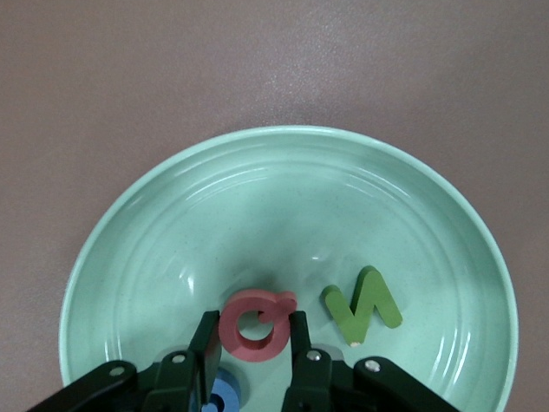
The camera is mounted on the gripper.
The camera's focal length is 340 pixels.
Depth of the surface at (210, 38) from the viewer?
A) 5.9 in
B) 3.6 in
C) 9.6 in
A
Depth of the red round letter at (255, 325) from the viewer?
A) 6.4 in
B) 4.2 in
A
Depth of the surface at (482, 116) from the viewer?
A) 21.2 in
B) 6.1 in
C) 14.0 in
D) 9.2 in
B
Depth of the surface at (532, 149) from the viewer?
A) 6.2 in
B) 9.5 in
A
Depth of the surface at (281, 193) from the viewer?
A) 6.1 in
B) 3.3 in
A
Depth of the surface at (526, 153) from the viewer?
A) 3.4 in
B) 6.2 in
B
